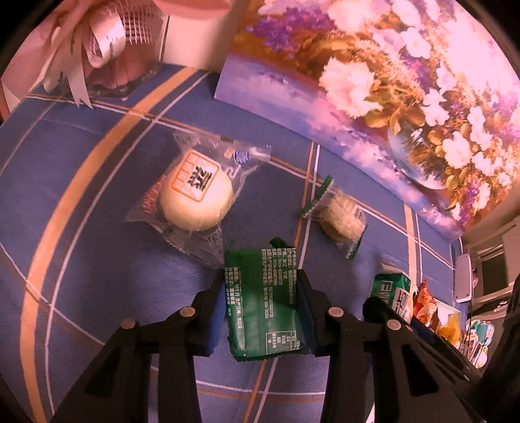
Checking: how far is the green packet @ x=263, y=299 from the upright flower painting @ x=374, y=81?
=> 255 mm
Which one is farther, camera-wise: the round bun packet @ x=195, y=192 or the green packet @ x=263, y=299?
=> the round bun packet
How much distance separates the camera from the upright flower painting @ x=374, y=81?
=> 162 mm
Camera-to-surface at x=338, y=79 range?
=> 175 mm
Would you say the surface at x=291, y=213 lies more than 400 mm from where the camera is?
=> no
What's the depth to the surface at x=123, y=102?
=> 182 mm
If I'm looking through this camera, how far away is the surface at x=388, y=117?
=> 191 mm
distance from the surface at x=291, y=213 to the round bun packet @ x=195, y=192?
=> 103 mm
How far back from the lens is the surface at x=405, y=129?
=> 193 mm
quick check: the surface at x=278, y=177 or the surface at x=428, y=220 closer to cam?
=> the surface at x=278, y=177
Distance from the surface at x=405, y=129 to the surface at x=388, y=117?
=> 31 mm
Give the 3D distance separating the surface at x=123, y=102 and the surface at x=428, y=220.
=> 563 mm
